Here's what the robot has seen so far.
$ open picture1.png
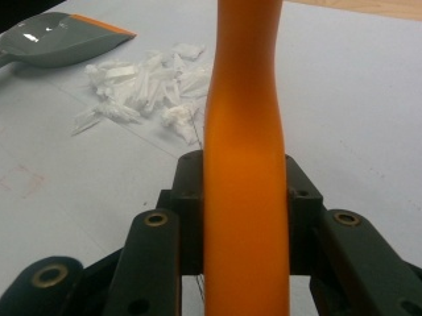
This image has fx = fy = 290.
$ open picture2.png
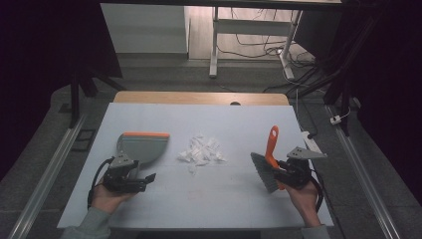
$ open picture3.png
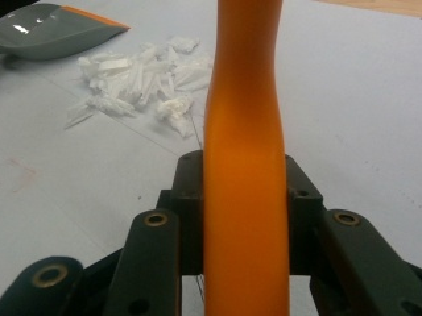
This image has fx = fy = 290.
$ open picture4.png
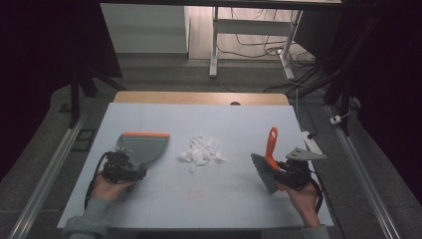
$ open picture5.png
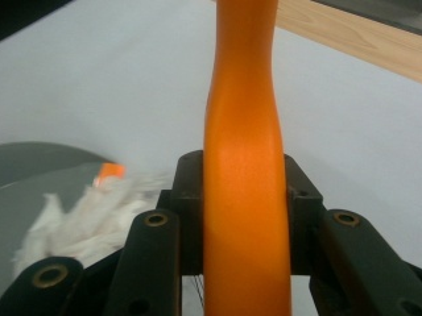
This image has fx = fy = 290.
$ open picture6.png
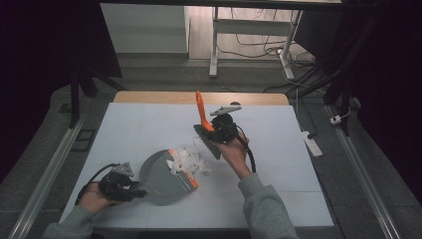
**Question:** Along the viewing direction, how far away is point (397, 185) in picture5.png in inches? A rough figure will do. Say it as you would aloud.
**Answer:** Eight inches.

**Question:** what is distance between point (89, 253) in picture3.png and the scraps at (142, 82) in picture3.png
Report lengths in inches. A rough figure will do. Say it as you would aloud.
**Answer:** Seven inches.

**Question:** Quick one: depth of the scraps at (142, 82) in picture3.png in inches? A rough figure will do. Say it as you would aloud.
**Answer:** Eleven inches.

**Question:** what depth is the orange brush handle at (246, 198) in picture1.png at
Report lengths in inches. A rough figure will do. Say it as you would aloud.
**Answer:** Three inches.

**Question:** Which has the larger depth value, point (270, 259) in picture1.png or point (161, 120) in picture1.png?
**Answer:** Point (161, 120) in picture1.png.

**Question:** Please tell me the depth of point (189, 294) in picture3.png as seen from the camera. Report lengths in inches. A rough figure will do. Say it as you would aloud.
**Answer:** Seven inches.

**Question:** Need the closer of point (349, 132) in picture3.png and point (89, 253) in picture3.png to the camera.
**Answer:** Point (89, 253) in picture3.png.

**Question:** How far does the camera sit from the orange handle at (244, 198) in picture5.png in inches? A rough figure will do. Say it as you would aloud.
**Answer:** Three inches.

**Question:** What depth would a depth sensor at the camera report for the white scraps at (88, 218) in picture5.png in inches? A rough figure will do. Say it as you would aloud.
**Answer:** Nine inches.

